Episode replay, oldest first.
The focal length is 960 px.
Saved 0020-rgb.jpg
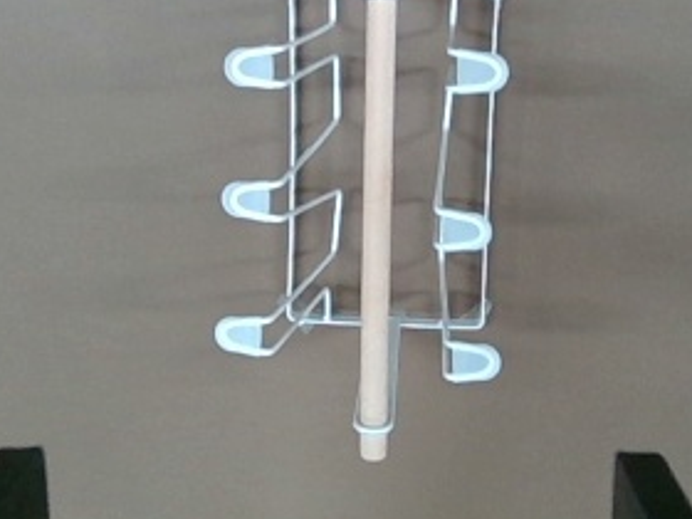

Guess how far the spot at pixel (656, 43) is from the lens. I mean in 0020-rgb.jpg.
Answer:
59.2 cm
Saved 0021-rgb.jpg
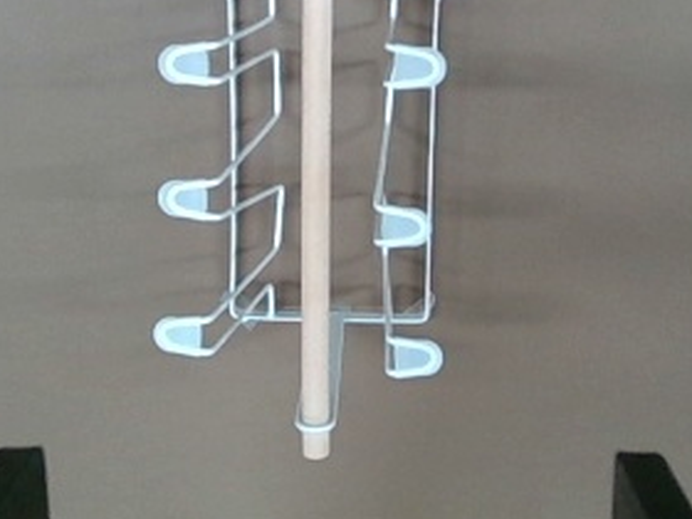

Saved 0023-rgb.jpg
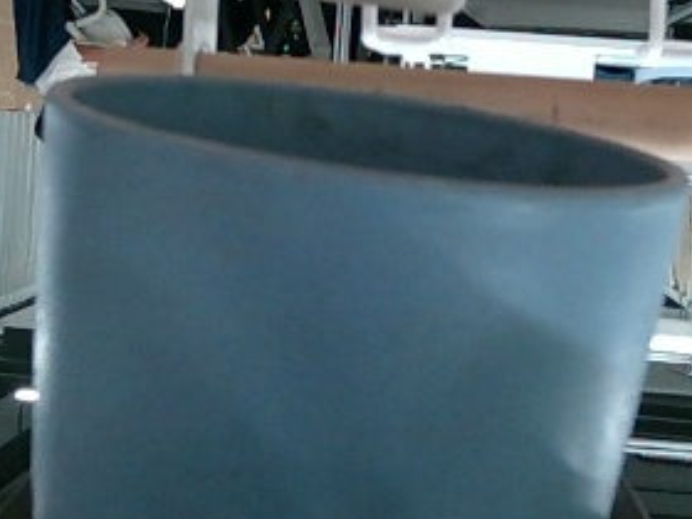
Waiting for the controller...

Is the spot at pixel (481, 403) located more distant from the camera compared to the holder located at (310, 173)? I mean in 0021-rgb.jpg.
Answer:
yes
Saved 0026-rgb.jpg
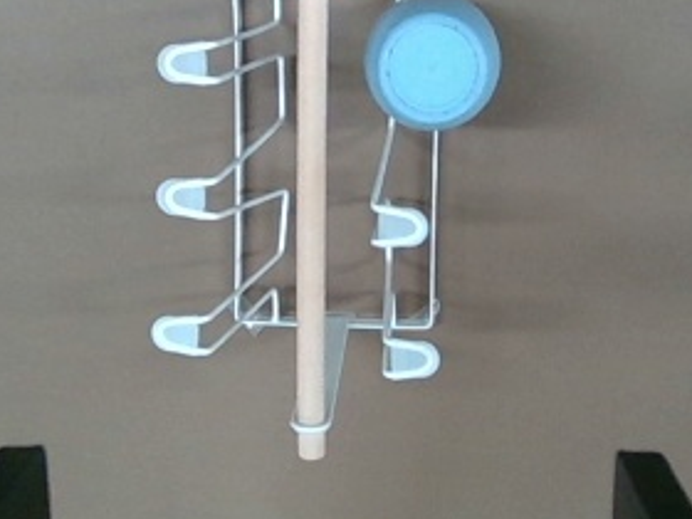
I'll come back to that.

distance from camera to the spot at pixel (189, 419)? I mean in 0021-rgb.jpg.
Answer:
68.9 cm
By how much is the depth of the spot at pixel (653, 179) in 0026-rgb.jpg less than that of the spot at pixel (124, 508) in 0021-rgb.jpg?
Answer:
9.6 cm
